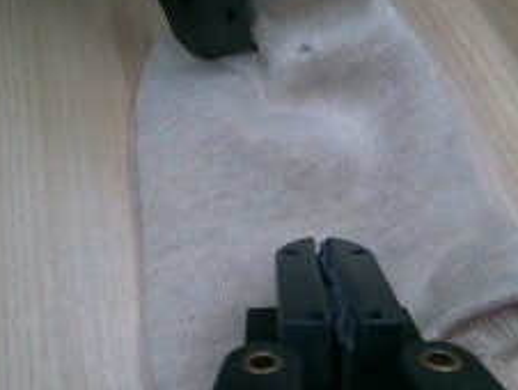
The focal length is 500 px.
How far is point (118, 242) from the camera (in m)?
0.12
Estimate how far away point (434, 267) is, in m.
0.10
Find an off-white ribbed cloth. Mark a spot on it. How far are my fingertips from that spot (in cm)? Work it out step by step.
Where the fingertips would meet: at (316, 274), depth ~ 11.2 cm
Off-white ribbed cloth: at (303, 143), depth ~ 11.4 cm
Ahead = object depth - fingertip depth = 11.4 - 11.2 = 0.2 cm
Right of the fingertips ~ -0.3 cm
Down from the fingertips ~ -3.0 cm
Total distance = sqrt(ahead**2 + right**2 + down**2) = sqrt(0.2**2 + (-0.3)**2 + (-3.0)**2) = 3.0 cm
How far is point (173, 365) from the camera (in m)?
0.11
